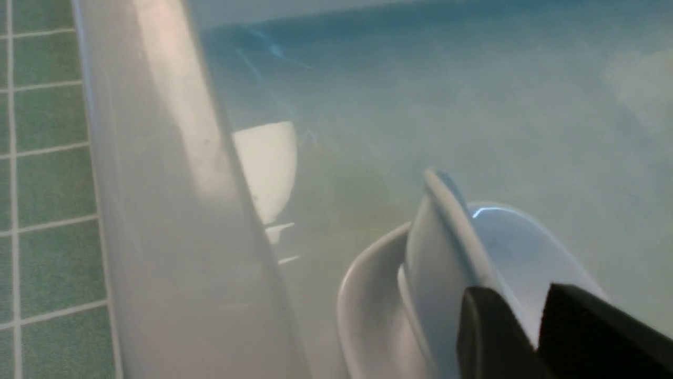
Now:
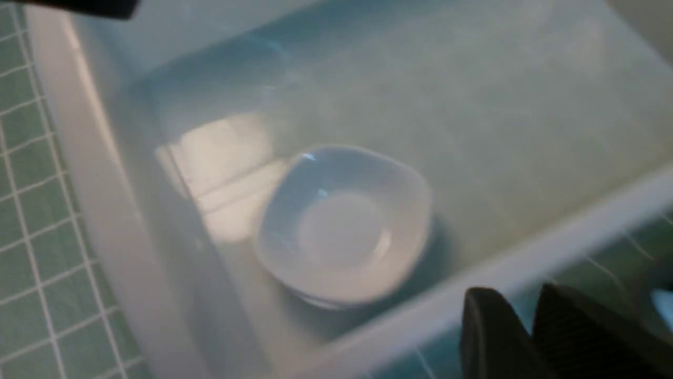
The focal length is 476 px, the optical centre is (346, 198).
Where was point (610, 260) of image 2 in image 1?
out of view
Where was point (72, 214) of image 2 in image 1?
[12, 227]
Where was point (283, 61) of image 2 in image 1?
[383, 77]
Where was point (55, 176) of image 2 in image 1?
[5, 159]
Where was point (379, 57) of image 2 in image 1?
[518, 103]
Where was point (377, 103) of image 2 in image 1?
[513, 166]
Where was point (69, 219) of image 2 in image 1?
[4, 233]
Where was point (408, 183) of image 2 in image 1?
hidden
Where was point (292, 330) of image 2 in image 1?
out of view
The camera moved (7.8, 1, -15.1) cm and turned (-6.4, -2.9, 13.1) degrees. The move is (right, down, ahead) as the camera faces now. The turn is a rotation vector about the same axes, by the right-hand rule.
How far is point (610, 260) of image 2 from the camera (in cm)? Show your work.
Match in image 1: out of view, so can't triangulate
Depth by eye: about 37.0 cm
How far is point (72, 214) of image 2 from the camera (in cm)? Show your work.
Match in image 1: (12, 227)
Lens distortion: small
Without the rotation = (12, 227) rotated by (6.4, 2.9, -13.1) degrees = (58, 243)
Parallax in y = 243 - 214 = 29 px
Pixels from centre = 243 - 198 = 45 px
Depth = (focal length * move down - pixels from centre * move ahead) / parallax = (476 * 1 - 45 * (-15.1)) / 29 = (476 - (-679.5)) / 29 = 1155.5 / 29 = 39.8 cm
